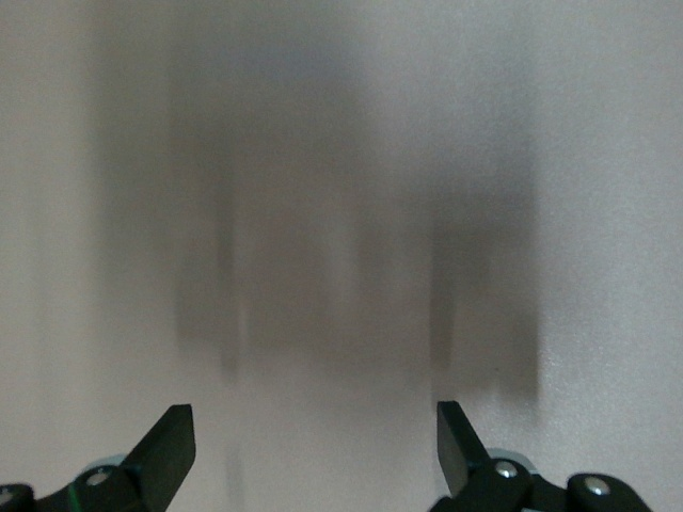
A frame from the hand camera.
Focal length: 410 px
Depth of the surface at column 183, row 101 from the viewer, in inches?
7.4 in
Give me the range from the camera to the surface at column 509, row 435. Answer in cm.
15.3 cm
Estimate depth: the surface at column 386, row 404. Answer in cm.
16.5 cm
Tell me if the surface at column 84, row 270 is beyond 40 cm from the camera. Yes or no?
no
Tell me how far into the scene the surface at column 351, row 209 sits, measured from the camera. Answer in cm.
16.6 cm
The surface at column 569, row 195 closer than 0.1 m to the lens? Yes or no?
no
